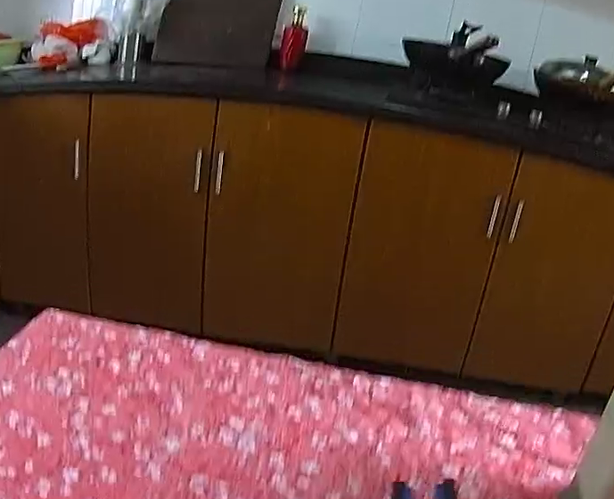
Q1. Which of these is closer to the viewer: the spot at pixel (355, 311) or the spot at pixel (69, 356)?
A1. The spot at pixel (69, 356)

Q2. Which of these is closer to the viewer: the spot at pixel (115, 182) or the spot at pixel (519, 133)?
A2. The spot at pixel (519, 133)

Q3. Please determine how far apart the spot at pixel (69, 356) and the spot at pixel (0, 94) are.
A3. Around 4.6 ft

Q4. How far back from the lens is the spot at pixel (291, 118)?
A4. Around 4.4 ft

